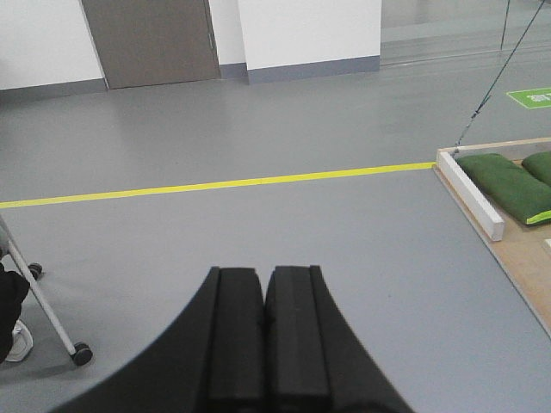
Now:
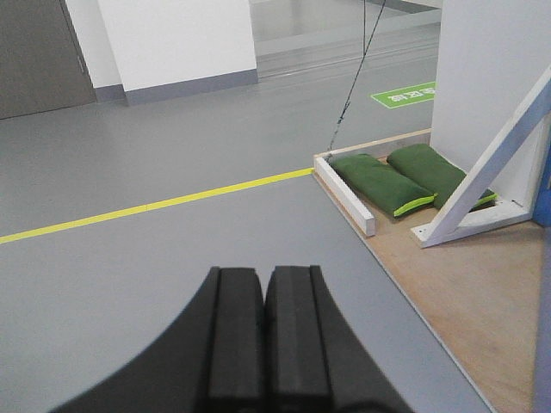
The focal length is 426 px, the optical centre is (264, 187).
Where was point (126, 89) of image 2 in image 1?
[249, 68]
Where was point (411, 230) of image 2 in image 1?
[546, 241]
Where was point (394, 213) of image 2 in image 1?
[527, 221]
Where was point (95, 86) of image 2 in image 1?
[220, 63]
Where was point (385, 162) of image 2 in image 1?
[520, 165]
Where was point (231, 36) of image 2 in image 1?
[358, 20]
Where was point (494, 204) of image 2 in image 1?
out of view
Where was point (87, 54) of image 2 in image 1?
[217, 32]
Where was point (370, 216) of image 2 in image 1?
[499, 220]
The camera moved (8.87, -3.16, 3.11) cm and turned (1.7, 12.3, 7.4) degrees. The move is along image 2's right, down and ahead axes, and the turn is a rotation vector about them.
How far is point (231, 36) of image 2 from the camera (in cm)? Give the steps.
Match in image 1: (358, 20)
Lens distortion: small
Corrected for the turn = (358, 20) rotated by (-1.7, -12.3, -7.4) degrees = (244, 33)
Disparity in x = 244 - 231 = 13 px
Pixels from centre = 244 - 264 = -20 px
Depth = (focal length * move right - pixels from centre * move ahead) / disparity = (426 * 8.87 - (-20) * 3.11) / 13 = (3778.62 - (-62.2)) / 13 = 3840.82 / 13 = 295.4 cm
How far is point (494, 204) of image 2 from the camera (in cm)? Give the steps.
Match in image 1: out of view, so can't triangulate
Depth ~ 152.7 cm
